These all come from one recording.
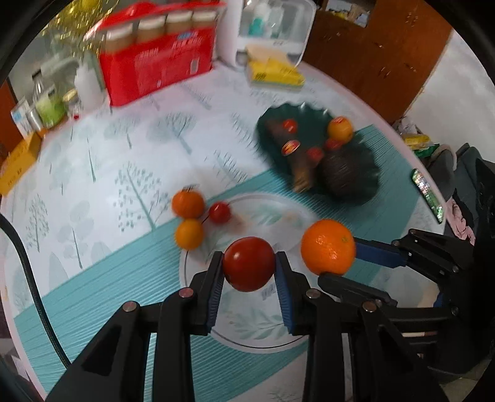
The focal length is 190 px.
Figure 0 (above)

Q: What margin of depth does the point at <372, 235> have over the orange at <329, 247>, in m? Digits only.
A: 0.132
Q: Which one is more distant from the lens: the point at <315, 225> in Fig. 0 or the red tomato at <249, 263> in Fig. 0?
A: point at <315, 225> in Fig. 0
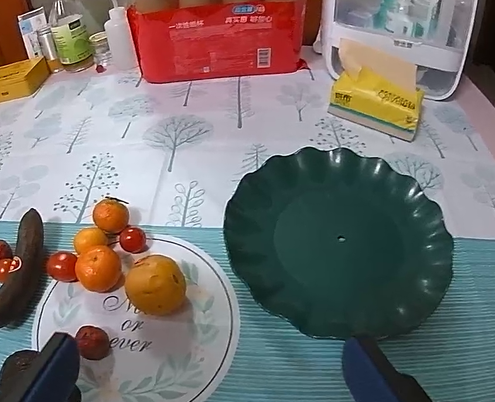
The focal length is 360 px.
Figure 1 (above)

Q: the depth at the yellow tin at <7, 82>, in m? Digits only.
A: 0.587
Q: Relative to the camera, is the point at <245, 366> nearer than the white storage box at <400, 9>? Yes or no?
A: yes
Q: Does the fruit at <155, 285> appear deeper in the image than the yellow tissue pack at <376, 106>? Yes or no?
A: no
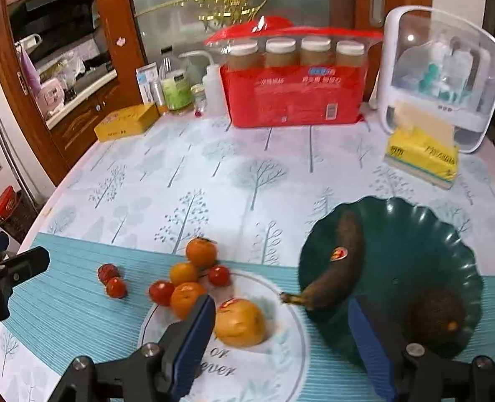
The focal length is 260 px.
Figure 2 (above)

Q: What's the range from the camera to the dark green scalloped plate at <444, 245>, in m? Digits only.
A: 0.260
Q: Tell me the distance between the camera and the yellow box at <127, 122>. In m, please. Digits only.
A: 0.606
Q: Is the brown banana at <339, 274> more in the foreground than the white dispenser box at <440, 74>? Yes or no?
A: yes
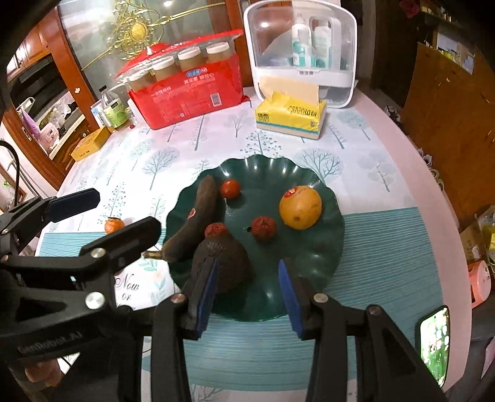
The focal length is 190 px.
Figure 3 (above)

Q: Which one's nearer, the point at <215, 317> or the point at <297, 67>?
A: point at <215, 317>
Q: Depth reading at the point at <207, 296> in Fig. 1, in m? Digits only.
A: 0.320
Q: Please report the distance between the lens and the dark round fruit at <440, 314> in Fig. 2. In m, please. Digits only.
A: 0.165
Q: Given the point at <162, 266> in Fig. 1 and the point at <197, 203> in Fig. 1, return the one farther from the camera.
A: point at <197, 203> in Fig. 1
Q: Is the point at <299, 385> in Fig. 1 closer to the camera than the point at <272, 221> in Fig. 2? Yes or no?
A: yes
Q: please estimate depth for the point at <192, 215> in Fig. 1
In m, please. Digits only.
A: 0.386
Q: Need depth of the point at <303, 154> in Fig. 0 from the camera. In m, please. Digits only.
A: 0.250
